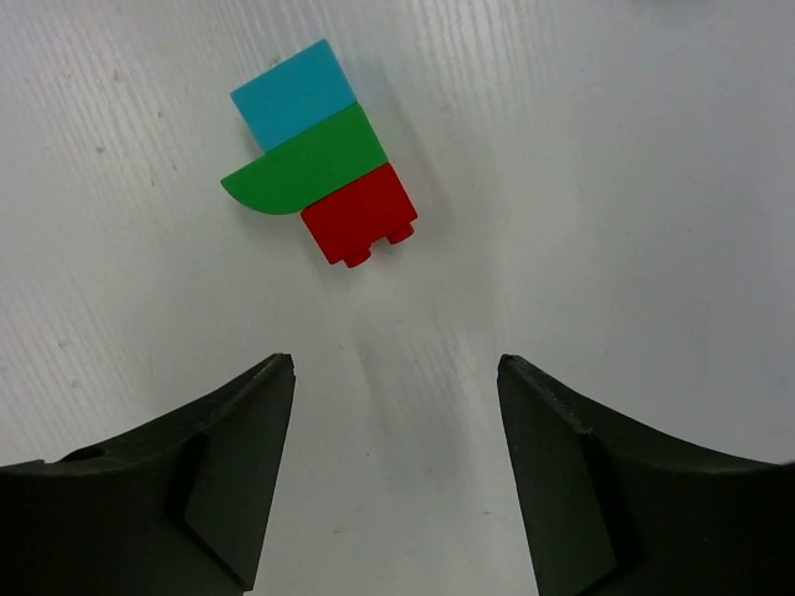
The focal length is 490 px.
Out of the teal-blue lego at pixel (302, 92) and the red lego at pixel (370, 210), which is farther from where the gripper's fingertips are? the teal-blue lego
Which way — right or left — should the gripper move to line up with the green lego at pixel (329, 155)? left
Moving the gripper 3.4 inches ahead, are its fingertips carried past the green lego at pixel (329, 155)? Return a boolean. true
